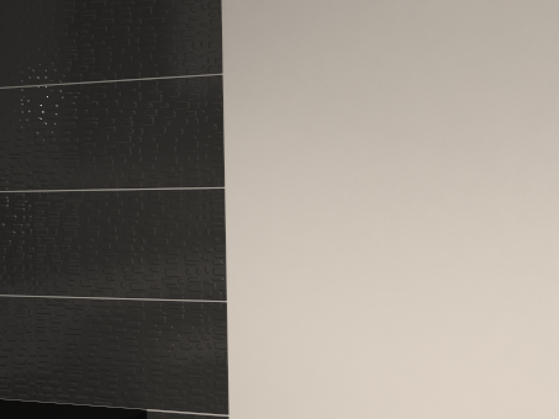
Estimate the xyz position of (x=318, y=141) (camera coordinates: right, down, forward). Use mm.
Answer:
(94, -163, 2593)

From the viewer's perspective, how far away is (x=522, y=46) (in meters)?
2.36

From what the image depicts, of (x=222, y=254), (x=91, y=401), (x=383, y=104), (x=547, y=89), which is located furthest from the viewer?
(x=91, y=401)

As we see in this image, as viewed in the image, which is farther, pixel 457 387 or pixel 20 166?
pixel 20 166

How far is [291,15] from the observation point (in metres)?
2.61

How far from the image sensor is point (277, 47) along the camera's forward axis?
2.64 meters

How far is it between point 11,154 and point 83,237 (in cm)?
32

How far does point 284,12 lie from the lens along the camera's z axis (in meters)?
2.62

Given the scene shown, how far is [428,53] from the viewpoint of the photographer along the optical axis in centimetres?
246

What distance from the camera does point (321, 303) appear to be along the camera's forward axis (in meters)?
2.60

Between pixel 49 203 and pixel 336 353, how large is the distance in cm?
89

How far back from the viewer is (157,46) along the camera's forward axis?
9.14 feet

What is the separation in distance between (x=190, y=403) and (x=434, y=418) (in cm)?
64

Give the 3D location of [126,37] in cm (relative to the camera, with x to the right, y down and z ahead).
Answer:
(-39, -44, 283)

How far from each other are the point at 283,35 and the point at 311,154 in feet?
0.98

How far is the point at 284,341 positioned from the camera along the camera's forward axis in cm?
265

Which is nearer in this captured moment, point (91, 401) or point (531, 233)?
point (531, 233)

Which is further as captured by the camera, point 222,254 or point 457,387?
point 222,254

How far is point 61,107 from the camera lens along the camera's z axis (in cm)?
293

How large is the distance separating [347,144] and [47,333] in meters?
0.99

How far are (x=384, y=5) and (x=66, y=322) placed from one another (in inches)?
46.8

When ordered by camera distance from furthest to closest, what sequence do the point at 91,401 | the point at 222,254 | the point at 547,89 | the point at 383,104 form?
the point at 91,401 → the point at 222,254 → the point at 383,104 → the point at 547,89

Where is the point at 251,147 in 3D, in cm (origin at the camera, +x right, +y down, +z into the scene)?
(-7, -15, 268)
